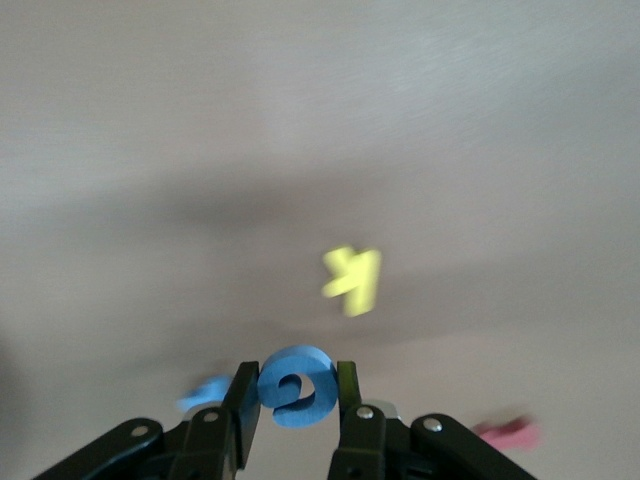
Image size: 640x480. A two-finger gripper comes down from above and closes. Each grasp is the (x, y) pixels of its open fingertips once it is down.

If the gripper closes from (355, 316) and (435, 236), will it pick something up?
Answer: No

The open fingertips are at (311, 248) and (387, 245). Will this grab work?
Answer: No

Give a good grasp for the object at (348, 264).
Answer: [[347, 326], [352, 227]]

